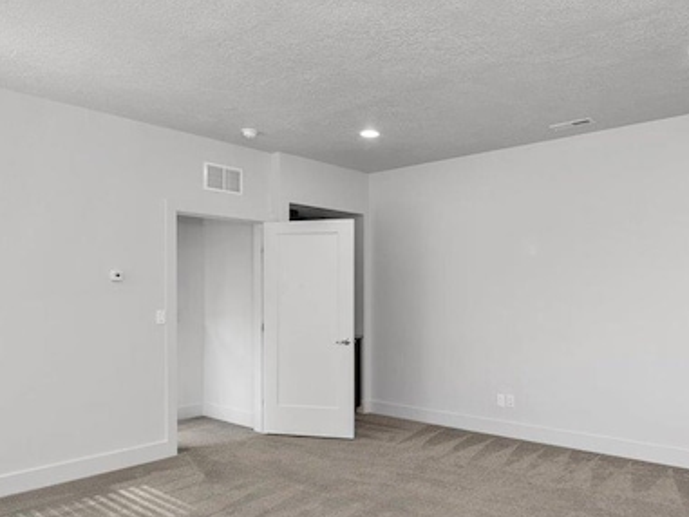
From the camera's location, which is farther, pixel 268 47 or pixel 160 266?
pixel 160 266

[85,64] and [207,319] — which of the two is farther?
[207,319]

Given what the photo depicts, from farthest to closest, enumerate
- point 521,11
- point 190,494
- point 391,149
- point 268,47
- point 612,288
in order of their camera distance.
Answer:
point 391,149 > point 612,288 > point 190,494 > point 268,47 > point 521,11

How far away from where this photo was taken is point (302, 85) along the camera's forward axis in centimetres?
391

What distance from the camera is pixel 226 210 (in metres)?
5.43

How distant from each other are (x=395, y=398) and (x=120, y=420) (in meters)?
2.95

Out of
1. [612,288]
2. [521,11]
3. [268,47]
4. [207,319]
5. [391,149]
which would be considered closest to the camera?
[521,11]

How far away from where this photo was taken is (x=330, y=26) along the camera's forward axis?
303cm

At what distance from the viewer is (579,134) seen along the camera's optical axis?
16.2ft

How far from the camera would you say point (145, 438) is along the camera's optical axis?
187 inches

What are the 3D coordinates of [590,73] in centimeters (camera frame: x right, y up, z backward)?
(161, 120, -355)

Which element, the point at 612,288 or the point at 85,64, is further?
the point at 612,288

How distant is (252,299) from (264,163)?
1.40 m

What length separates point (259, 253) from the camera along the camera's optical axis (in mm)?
5807

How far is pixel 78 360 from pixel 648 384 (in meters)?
4.59

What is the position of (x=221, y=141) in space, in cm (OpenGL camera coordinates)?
(-112, 107, -538)

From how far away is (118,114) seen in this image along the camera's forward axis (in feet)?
15.3

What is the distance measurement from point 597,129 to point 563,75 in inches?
55.3

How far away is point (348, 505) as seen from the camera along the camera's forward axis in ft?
11.9

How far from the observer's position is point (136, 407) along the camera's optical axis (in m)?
4.72

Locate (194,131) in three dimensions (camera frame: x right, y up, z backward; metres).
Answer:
(-1.28, 1.10, -5.07)

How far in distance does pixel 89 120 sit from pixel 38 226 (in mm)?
922

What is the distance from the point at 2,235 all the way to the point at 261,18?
2503mm
